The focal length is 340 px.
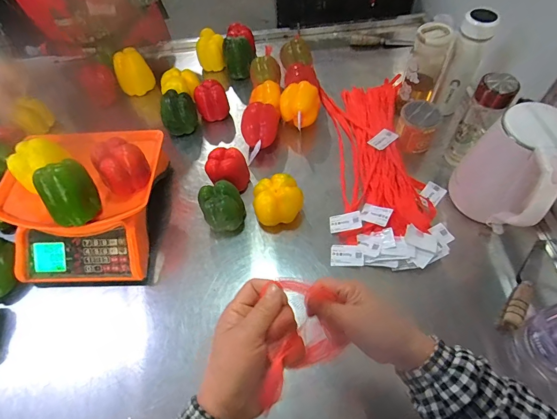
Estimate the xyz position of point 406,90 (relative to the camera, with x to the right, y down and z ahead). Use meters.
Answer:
(0.308, -0.286, 0.827)

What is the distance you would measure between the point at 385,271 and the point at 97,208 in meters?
0.53

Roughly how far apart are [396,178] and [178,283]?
495 millimetres

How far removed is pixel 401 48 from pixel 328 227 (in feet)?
2.15

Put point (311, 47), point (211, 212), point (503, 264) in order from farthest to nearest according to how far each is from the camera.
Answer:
1. point (311, 47)
2. point (503, 264)
3. point (211, 212)

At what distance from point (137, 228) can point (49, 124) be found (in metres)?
0.51

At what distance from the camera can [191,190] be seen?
778 millimetres

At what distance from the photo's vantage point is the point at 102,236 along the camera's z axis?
637mm

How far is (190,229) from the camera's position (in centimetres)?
72.3

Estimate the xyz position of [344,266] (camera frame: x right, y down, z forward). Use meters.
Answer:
(0.125, 0.107, 0.650)

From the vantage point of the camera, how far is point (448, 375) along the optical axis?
35.5cm

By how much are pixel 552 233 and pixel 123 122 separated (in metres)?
1.07

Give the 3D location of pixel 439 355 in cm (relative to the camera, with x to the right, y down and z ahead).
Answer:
(16.9, 15.3, 36.0)

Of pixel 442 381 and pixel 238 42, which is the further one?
pixel 238 42

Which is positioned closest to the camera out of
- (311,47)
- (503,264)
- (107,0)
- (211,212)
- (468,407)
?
(468,407)

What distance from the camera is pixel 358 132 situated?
83.4 cm

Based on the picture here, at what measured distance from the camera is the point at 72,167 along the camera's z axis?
0.54 metres

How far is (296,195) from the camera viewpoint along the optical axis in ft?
2.21

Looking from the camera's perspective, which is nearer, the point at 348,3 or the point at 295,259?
the point at 295,259

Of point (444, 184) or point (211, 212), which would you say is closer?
point (211, 212)

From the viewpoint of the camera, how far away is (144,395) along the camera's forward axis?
55.2 centimetres

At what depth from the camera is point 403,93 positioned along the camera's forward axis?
0.84 meters

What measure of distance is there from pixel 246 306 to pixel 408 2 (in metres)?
1.30
